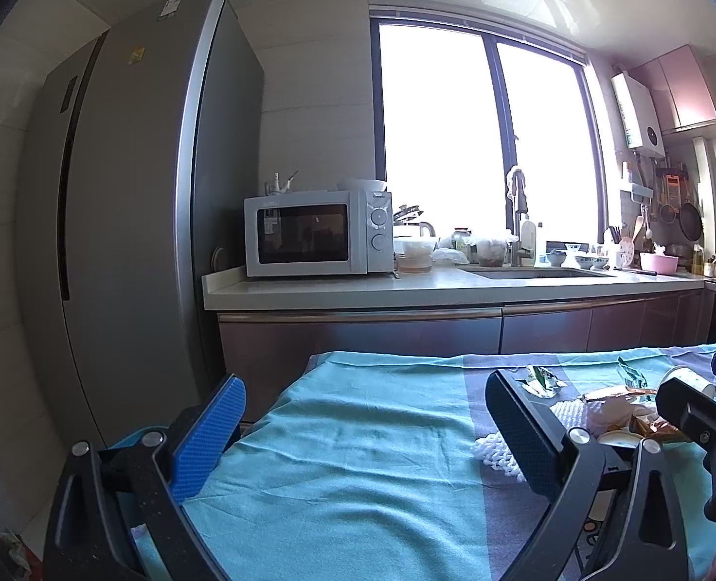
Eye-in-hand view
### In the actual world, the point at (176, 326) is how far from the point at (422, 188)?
It's about 116.8 cm.

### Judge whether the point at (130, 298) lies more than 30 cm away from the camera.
yes

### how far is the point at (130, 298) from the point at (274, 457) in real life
About 61.0 cm, straight-line.

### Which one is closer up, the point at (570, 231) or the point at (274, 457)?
That's the point at (274, 457).

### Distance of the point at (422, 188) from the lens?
That's 132.9 cm.

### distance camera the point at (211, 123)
Estimated at 67.9 cm.

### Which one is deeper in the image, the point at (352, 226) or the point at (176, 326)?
The point at (352, 226) lies farther out.

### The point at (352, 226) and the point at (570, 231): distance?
About 136.0 cm.

